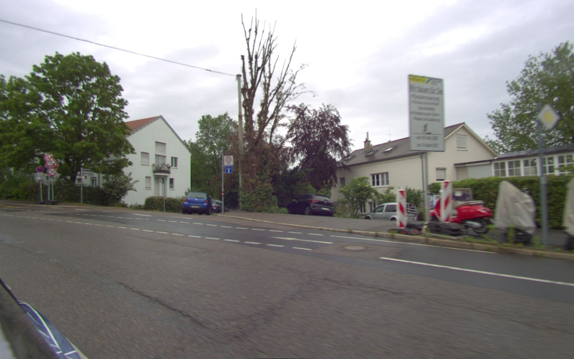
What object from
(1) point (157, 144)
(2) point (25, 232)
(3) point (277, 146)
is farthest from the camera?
(1) point (157, 144)

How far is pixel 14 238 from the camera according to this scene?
8.77 meters

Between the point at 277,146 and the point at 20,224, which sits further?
the point at 277,146

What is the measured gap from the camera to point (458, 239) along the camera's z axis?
7.10 meters

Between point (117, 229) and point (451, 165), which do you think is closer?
point (117, 229)

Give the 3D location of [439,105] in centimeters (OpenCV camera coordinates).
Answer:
(432, -196, 819)

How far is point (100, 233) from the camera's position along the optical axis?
946 centimetres

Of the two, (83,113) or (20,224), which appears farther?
(83,113)

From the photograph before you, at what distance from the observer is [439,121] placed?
816cm

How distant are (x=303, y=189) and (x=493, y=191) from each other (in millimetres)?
14584

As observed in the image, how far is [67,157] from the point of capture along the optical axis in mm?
25190

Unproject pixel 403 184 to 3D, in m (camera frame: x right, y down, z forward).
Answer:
(10.53, 0.51, 25.92)

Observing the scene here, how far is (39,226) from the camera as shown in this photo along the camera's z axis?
11.3 metres

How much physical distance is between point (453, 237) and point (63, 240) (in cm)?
1029

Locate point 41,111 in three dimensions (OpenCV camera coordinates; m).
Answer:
(-22.28, -6.04, 27.56)

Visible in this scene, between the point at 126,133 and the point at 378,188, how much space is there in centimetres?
2438

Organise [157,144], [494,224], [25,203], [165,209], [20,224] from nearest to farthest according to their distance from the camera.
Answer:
[494,224], [20,224], [25,203], [165,209], [157,144]

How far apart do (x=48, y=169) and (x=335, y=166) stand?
25210 millimetres

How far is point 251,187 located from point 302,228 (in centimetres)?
854

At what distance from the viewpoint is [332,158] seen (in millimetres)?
30668

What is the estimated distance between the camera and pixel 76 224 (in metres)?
11.8

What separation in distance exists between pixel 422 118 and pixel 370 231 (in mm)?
3472

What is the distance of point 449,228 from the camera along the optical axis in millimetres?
7391
